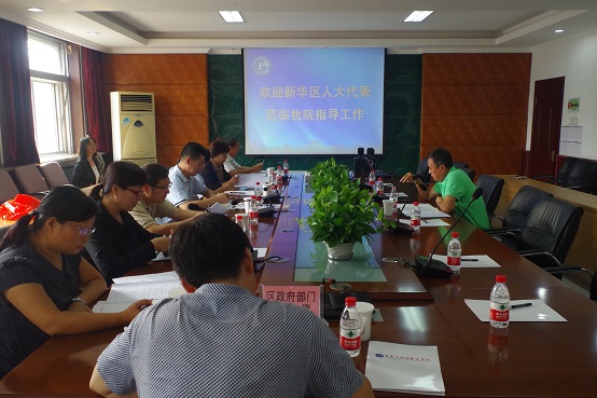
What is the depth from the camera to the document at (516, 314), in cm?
189.5
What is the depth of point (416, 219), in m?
3.230
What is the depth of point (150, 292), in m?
2.079
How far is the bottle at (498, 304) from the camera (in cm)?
173.9
